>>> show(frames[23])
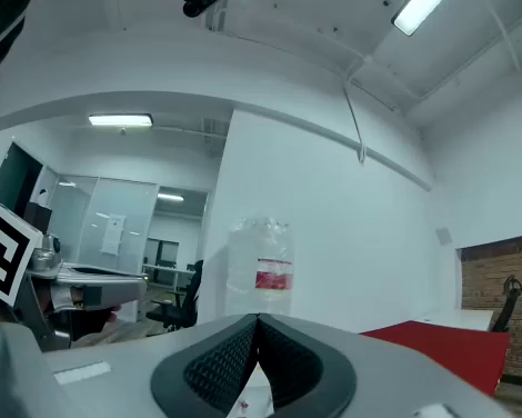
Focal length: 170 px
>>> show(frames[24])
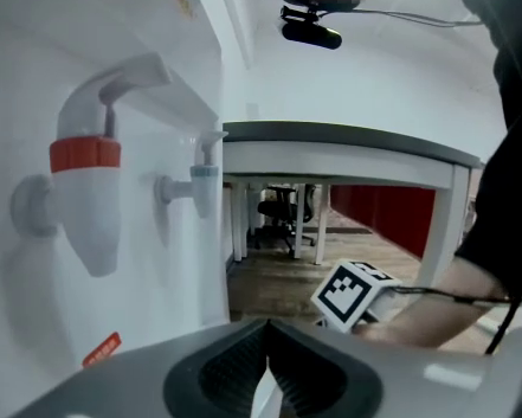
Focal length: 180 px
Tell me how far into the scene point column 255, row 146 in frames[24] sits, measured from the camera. 259 mm.
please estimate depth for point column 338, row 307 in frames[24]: 168 mm.
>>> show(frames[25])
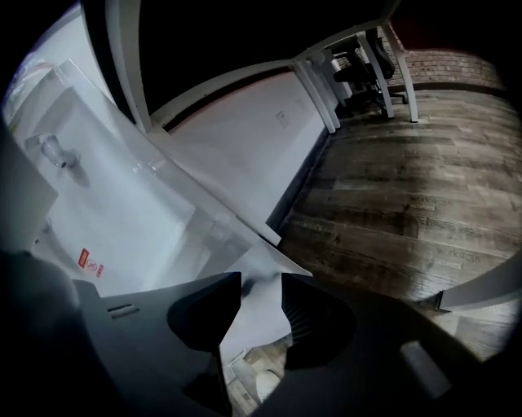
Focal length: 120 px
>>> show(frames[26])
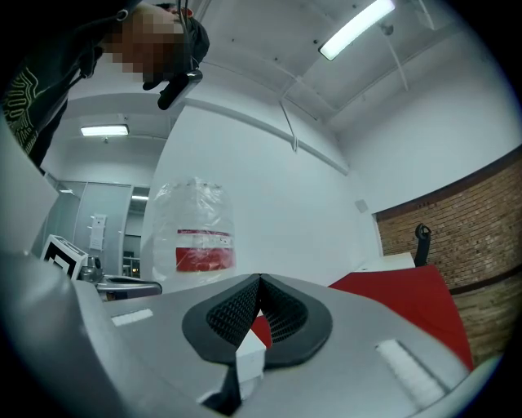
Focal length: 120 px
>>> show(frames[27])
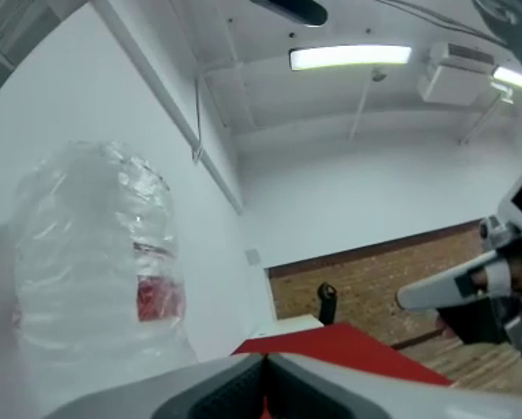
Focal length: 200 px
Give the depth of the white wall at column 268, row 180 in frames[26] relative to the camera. 780 mm.
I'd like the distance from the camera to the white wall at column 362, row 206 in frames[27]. 2277 mm.
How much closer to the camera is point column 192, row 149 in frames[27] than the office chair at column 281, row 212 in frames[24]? 373 mm.
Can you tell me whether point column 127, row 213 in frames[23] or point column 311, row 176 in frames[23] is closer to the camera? Point column 311, row 176 in frames[23].
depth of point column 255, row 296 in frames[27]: 1987 mm.
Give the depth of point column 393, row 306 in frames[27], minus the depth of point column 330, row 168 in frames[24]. 1693 mm.
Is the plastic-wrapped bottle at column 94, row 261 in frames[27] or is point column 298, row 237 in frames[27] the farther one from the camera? Point column 298, row 237 in frames[27].
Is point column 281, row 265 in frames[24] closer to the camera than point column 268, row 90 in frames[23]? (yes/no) No.
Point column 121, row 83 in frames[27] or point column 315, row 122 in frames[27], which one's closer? Point column 121, row 83 in frames[27].
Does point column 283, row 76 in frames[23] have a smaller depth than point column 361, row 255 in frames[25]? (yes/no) No.
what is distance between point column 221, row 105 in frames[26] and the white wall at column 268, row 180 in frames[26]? 658 mm.
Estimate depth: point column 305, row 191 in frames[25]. 685 mm.
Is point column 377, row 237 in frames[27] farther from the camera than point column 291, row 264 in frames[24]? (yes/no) Yes.
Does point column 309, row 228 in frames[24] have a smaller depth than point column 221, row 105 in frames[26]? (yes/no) No.
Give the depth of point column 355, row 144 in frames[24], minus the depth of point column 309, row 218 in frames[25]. -325 mm.
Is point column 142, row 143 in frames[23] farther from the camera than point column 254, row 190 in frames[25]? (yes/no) Yes.
